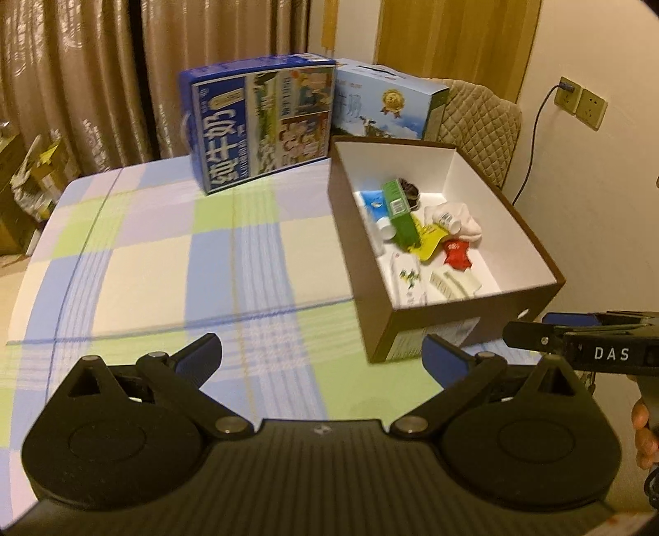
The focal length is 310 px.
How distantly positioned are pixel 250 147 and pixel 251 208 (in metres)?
0.117

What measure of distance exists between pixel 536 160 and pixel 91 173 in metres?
2.094

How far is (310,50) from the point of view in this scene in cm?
114.6

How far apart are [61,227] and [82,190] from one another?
0.132 metres

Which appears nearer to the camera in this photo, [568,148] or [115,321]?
[115,321]

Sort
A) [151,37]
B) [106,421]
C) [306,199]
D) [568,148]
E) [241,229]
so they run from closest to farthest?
[106,421] < [241,229] < [306,199] < [568,148] < [151,37]

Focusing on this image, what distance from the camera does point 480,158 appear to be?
0.794 metres

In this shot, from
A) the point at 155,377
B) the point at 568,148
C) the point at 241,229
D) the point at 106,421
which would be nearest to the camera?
the point at 106,421

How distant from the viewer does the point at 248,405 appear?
30.2 centimetres

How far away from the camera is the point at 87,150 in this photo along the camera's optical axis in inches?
49.72

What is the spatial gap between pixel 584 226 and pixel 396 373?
0.722 metres

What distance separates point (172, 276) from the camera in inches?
16.26

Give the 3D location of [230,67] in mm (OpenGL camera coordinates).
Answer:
(-154, 327, -425)

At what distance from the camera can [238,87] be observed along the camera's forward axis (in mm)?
433

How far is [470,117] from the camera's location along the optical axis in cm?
70.2

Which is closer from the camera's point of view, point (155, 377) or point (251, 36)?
point (155, 377)

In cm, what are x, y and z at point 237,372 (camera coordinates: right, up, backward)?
(-9.8, -12.7, -32.9)

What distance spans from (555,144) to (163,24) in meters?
1.599

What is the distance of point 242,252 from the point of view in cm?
45.7

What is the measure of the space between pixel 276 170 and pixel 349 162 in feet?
0.539

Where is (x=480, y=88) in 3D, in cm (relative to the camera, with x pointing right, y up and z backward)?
(43.0, 47.4, -66.0)

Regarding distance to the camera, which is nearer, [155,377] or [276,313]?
[155,377]

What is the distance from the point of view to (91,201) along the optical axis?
0.516 metres
